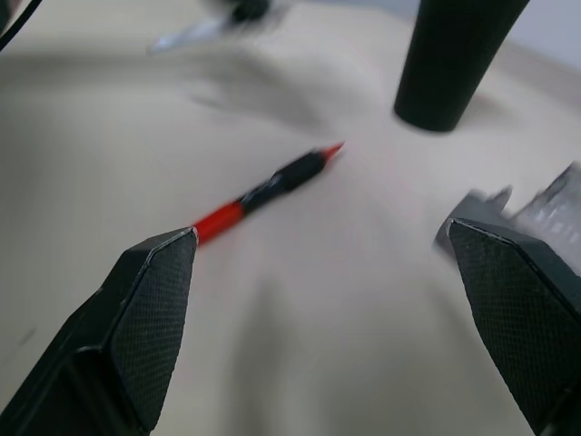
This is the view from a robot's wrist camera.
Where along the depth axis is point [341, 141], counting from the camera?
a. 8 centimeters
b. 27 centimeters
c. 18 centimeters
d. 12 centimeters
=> b
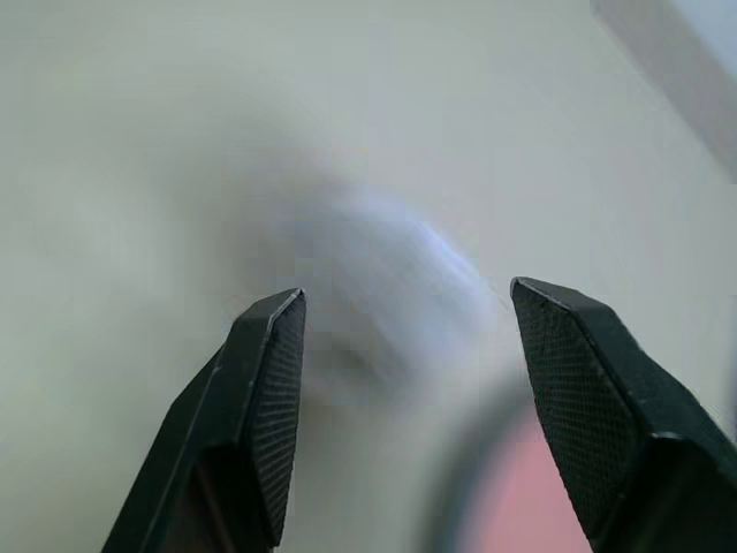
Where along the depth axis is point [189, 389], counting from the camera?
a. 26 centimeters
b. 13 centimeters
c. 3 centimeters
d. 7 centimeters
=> d
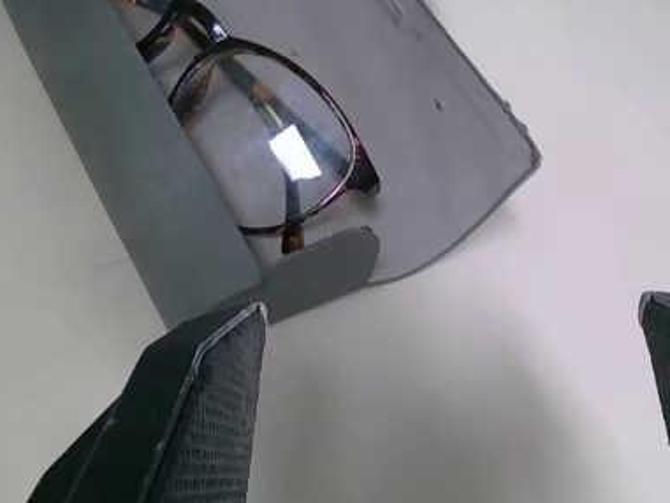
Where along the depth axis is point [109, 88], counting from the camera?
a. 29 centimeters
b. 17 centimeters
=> b
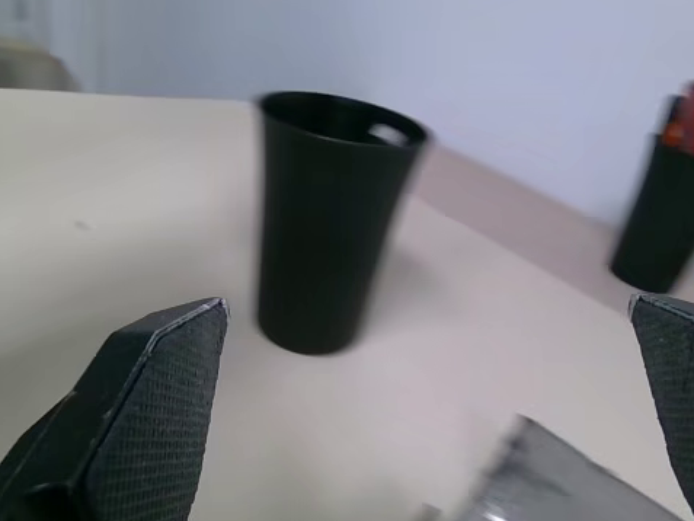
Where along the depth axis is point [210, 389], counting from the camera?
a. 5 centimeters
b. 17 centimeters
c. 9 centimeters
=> c
